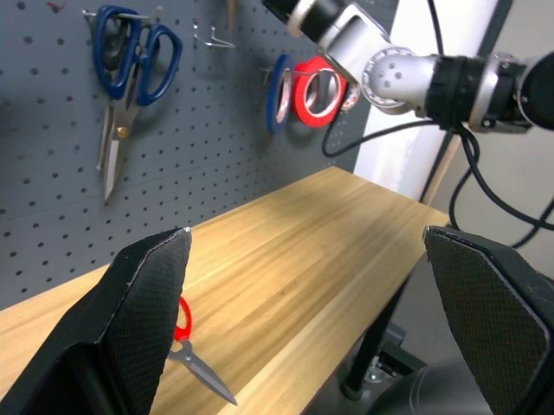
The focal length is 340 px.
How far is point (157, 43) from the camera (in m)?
0.321
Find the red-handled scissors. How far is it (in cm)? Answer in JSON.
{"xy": [185, 354], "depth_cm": 33.1}
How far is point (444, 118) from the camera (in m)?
0.324
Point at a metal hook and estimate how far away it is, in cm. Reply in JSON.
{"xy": [216, 42], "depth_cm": 40.2}
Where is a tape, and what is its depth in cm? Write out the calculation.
Position in the image: (278, 108)
Endpoints: (274, 134), (285, 55)
Size in pixels = √((285 − 274)² + (134 − 55)²) = 80 px
Physical size ≈ 11.1 cm
Distance from the camera = focal length × physical size ÷ size in pixels = 340 × 11.1 ÷ 80 = 47.2 cm
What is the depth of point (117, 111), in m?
0.316
